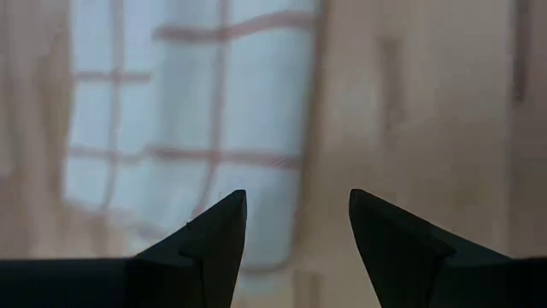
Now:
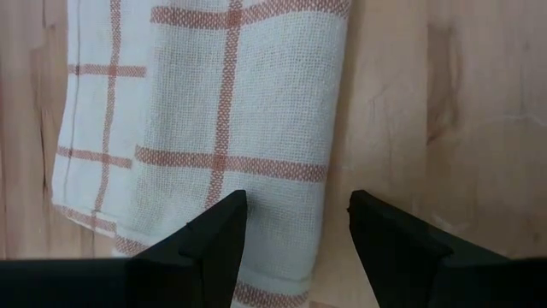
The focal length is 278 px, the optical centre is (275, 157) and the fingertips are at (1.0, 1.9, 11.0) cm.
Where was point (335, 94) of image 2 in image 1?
[305, 99]
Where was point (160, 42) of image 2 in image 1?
[163, 55]
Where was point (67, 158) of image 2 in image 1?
[80, 155]
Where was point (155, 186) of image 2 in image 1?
[162, 178]
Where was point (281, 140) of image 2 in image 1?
[265, 136]
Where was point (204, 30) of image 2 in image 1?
[199, 45]
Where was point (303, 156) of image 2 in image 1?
[284, 148]
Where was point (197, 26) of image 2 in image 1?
[193, 42]
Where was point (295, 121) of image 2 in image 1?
[276, 119]
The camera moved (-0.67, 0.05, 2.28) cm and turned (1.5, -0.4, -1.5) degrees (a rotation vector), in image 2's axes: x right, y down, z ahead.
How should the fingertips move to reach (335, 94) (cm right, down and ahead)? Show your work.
In image 1: (305, 99)
Lens distortion: small
With the camera's turn undone = (305, 99) rotated by (-1.5, 0.4, 1.5) degrees = (308, 107)
Shift in x = 308 - 335 = -27 px
Pixels from centre = 308 - 275 = 33 px
Depth = (focal length · move right - pixels from centre · move ahead) / shift = (278 · (-0.67) - 33 · 2.28) / (-27) = (-186.26 - 75.24) / (-27) = -261.5 / (-27) = 9.7 cm
Right of the camera = (x - centre x) · depth / focal length = (335 - 275) · 9.7 / 278 = 2.1 cm
Down from the camera = (y - centre y) · depth / focal length = (94 - 157) · 9.7 / 278 = -2.2 cm
Offset = (right, down, depth) - fingertips = (2.1, -2.2, 9.7) - (1.0, 1.9, 11.0) = (1.1, -4.1, -1.3) cm
Between the fingers? no
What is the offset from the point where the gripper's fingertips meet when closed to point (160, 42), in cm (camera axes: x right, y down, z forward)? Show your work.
In image 1: (163, 55)
Lens distortion: small
With the camera's turn undone = (163, 55) rotated by (-1.5, 0.4, 1.5) degrees = (169, 61)
Shift in y = 61 - 42 = 19 px
Pixels from centre = 61 - 157 = -96 px
Depth = (focal length · move down - pixels from centre · move ahead) / shift = (278 · 0.05 - (-96) · 2.28) / 19 = (13.9 - (-218.88)) / 19 = 232.78 / 19 = 12.3 cm
Right of the camera = (x - centre x) · depth / focal length = (160 - 275) · 12.3 / 278 = -5.1 cm
Down from the camera = (y - centre y) · depth / focal length = (42 - 157) · 12.3 / 278 = -5.1 cm
Offset = (right, down, depth) - fingertips = (-5.1, -5.1, 12.3) - (1.0, 1.9, 11.0) = (-6.1, -7.0, 1.3) cm
Between the fingers? no
